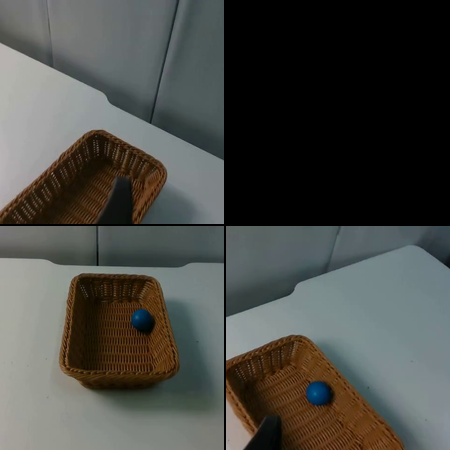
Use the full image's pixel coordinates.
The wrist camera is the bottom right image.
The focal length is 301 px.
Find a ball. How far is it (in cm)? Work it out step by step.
Position in the image: (318, 393)
Edges: (305, 393), (333, 393)
Span in the image = 333 − 305 = 28 px
Physical span ≈ 5.1 cm
Depth = focal length × physical span ÷ span in the image = 301 × 5.1 ÷ 28 = 54.8 cm
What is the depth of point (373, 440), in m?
0.51
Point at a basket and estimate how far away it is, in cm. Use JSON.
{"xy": [255, 355], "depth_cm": 54.7}
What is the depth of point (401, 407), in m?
0.60
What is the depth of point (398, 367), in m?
0.67
